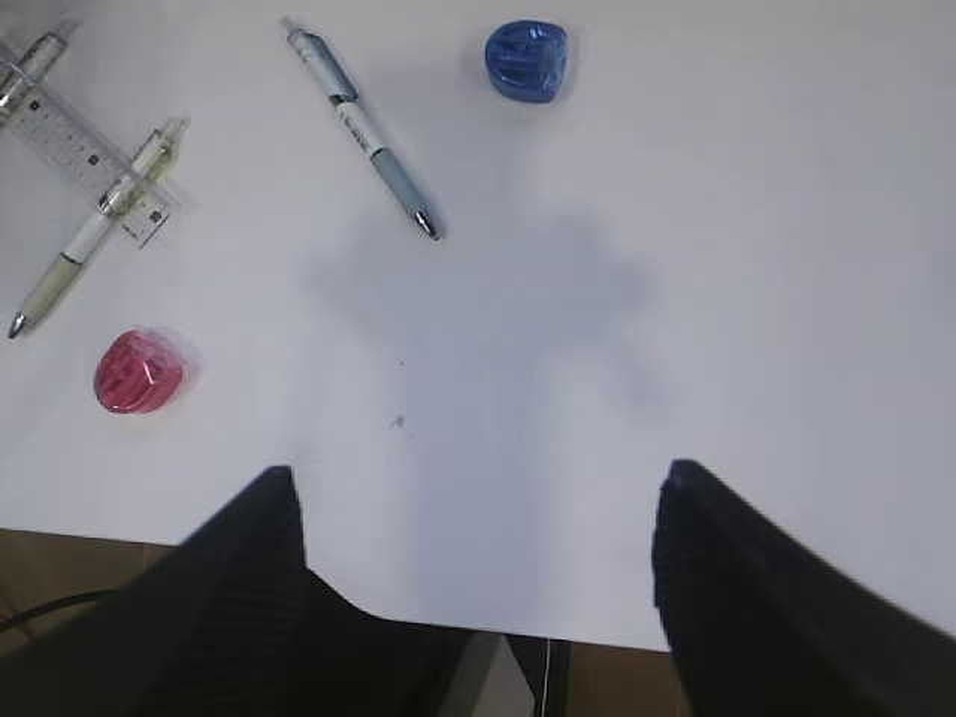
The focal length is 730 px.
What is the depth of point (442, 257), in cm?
38.1
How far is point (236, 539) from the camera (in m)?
0.092
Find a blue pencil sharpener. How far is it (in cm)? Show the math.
Pixel: (526, 53)
Opposite edges: (486, 61), (565, 61)
Size in the image = 565 - 486 = 79 px
True size ≈ 4.0 cm
Depth = focal length × true size / size in the image = 730 × 4.0 / 79 = 37.0 cm
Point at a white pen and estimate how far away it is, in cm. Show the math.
Pixel: (154, 156)
Opposite edges: (10, 337), (182, 121)
Size in the image = √((182 - 10)² + (337 - 121)²) = 276 px
True size ≈ 15.0 cm
Depth = focal length × true size / size in the image = 730 × 15.0 / 276 = 39.7 cm
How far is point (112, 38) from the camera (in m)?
0.420
